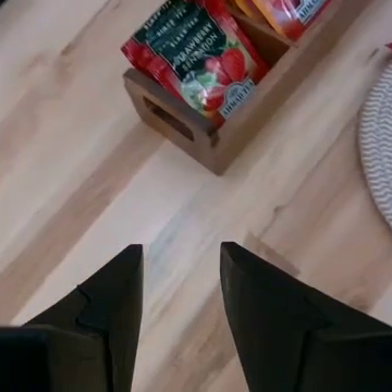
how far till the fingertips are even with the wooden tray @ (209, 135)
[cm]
around 10.0cm
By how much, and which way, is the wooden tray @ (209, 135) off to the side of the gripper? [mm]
right by 22mm
